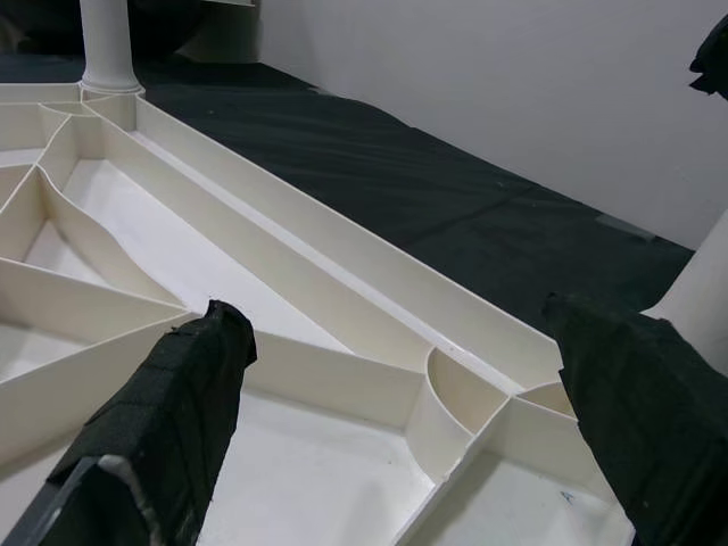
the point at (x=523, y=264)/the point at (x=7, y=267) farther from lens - the point at (x=523, y=264)
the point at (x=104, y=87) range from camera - 37 cm
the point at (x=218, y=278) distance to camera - 25 cm
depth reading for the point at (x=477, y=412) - 19 cm
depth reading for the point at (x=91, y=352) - 16 cm
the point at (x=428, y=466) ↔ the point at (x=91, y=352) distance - 13 cm
